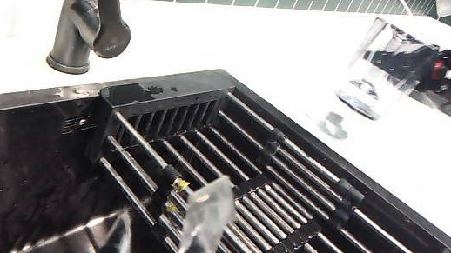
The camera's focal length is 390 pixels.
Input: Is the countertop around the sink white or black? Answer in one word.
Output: White
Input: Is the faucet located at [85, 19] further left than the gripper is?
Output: yes
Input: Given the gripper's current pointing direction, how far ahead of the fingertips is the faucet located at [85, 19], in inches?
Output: 12.2 inches
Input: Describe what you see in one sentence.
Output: A black sink with a roll-up drying rack of metal bars over it is set in a white countertop, with a black faucet behind it and a clear glass standing to the right.
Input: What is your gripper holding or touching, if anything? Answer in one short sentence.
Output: I can't see it holding or touching anything clearly.
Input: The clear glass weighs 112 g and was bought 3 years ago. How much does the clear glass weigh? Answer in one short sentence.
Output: The clear glass weighs 112 g.
